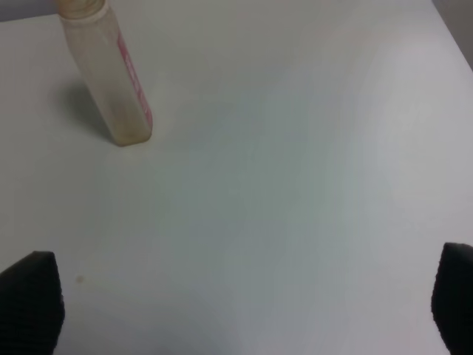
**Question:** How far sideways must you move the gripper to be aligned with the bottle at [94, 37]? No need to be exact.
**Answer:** Left by 11 cm.

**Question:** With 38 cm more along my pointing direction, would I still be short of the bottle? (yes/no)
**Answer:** No.

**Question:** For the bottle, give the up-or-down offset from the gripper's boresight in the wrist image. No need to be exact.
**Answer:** Up by 4 cm.

